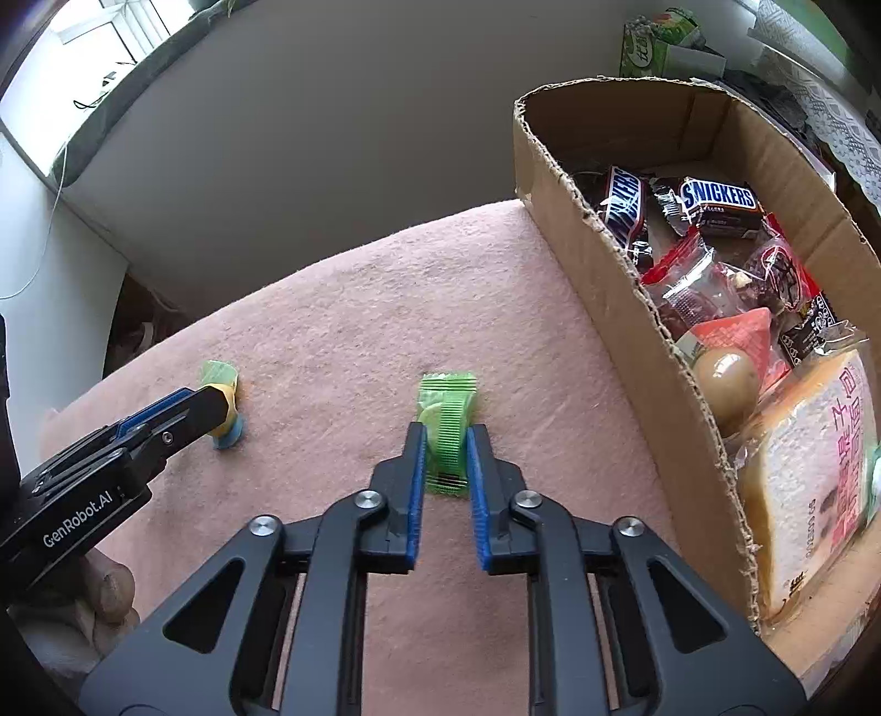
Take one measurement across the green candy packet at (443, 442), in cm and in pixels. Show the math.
Actual size ≈ 4.8 cm
Endpoints: (439, 493), (449, 372)
Size in the image = √((449 - 439)² + (493 - 372)²) = 121 px
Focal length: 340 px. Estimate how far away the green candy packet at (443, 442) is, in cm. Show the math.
Depth = focal length × actual size / size in the image = 340 × 4.8 / 121 = 13.5 cm
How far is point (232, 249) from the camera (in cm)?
61.6
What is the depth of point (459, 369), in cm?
14.1
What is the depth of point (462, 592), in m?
0.11
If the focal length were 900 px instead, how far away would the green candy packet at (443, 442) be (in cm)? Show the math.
Depth = focal length × actual size / size in the image = 900 × 4.8 / 121 = 35.7 cm
